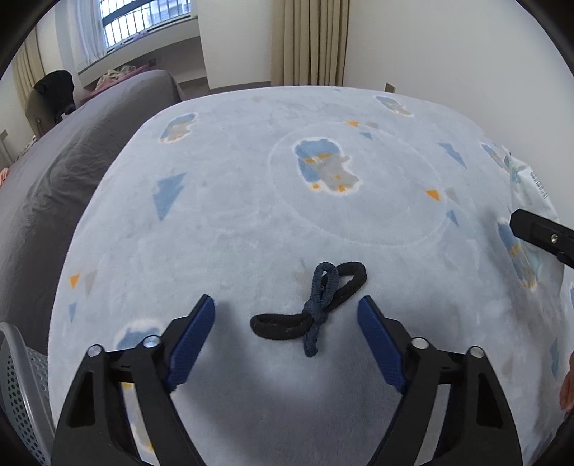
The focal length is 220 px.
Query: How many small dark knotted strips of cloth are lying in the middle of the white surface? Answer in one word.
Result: One
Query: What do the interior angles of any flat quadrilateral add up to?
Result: 360 degrees
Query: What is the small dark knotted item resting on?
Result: It is resting on a white surface with a pattern of blue and orange shapes.
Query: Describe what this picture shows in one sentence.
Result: Black gripper fingers reach toward a small dark knotted piece of fabric on a white surface patterned with blue and orange shapes, with a grey cushioned piece of furniture and a window behind.
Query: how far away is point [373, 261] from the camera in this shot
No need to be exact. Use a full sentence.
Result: Seen from the camera, point [373, 261] lies at a depth of 14cm.
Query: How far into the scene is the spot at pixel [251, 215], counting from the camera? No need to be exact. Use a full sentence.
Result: The spot at pixel [251, 215] appears at a camera distance of 16cm.
